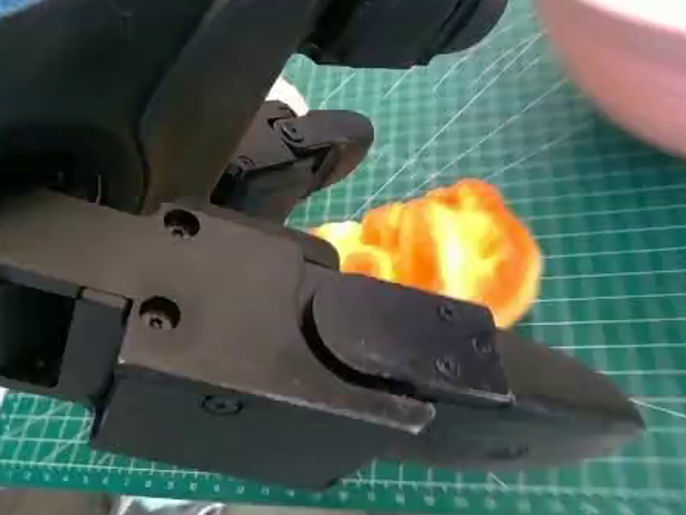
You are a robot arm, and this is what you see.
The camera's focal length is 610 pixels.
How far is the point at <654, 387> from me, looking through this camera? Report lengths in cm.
20.5 cm.
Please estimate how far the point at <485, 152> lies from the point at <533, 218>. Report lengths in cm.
4.4 cm.
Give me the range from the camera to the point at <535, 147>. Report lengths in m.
0.276 m.
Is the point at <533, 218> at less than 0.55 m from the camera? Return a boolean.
True
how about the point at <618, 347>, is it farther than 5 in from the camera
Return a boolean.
True
